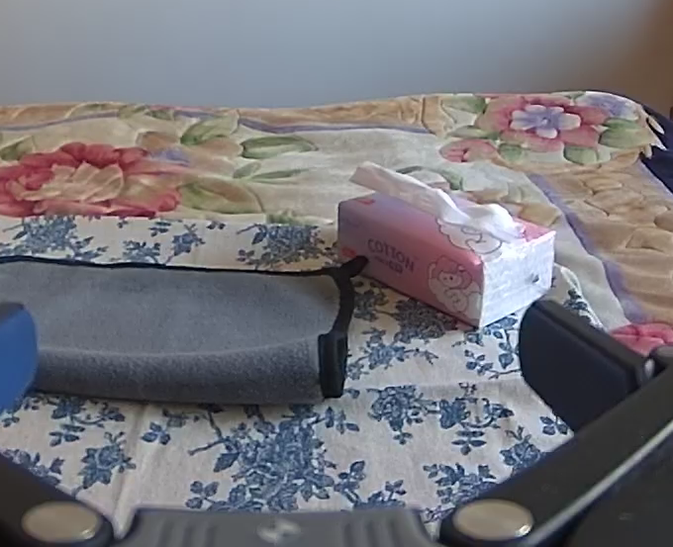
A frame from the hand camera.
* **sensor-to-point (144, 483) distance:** 0.365 metres
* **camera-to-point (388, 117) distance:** 1.054 metres
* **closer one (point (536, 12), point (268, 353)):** point (268, 353)
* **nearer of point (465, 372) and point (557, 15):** point (465, 372)
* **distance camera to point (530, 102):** 1.083 metres
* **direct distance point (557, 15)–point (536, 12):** 0.058 metres
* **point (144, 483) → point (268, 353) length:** 0.106 metres
